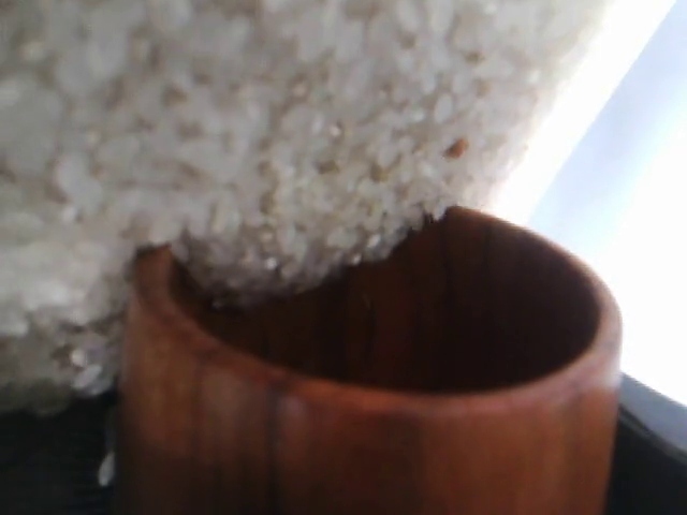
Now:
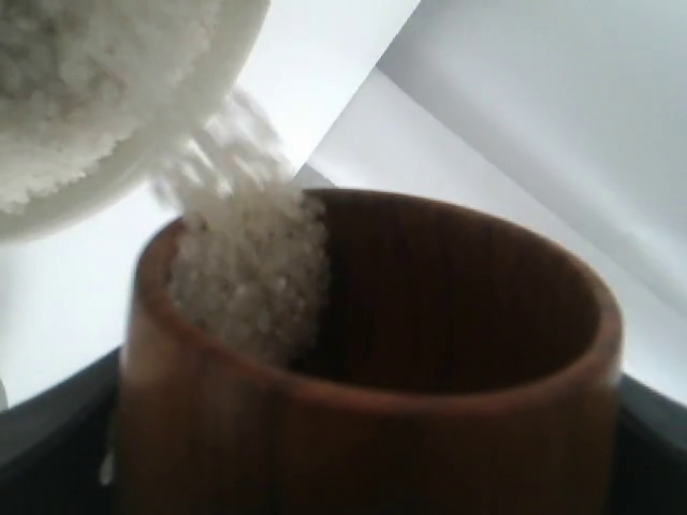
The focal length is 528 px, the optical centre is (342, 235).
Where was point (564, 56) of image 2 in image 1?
out of view
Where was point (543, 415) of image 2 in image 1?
on the gripper
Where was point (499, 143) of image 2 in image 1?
out of view
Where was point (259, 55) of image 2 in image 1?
out of view
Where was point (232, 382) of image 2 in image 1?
on the gripper
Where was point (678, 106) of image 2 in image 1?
out of view
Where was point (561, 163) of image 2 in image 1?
out of view
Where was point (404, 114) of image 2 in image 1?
out of view
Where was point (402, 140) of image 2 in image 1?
out of view
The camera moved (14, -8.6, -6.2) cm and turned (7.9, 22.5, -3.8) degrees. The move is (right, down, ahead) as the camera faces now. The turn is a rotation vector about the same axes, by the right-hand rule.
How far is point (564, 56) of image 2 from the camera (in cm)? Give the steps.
Match in image 1: out of view, so can't triangulate
Depth by eye ≈ 35.4 cm
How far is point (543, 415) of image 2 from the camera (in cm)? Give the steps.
Match in image 1: it moves with the camera, so can't triangulate
Depth by eye ≈ 6.1 cm
